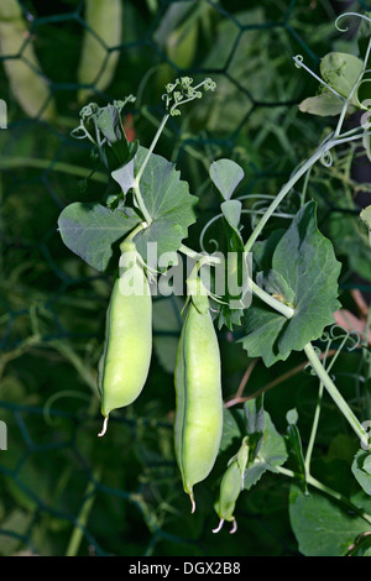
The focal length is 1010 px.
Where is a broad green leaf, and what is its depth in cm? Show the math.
Pixel: (307, 288)
Opposite edges: (268, 365), (314, 203)
Apparent size = sqrt((314 - 268)^2 + (365 - 203)^2) = 168 px
Real size: about 5.7 cm
Distance from the camera = focal length * real size / apparent size = 1010 * 5.7 / 168 = 34.3 cm
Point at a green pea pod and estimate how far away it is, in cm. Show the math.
Pixel: (197, 397)
Opposite edges: (192, 511), (199, 296)
Apparent size = sqrt((199 - 192)^2 + (511 - 296)^2) = 215 px
Real size: about 6.9 cm
Distance from the camera = focal length * real size / apparent size = 1010 * 6.9 / 215 = 32.4 cm
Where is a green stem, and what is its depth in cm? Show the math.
Pixel: (141, 172)
Opposite edges: (147, 224), (165, 115)
Apparent size = sqrt((165 - 147)^2 + (224 - 115)^2) = 110 px
Real size: about 3.5 cm
Distance from the camera = focal length * real size / apparent size = 1010 * 3.5 / 110 = 32.1 cm
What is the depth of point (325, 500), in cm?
37.6
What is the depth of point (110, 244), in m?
0.338
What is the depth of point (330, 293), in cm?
33.6
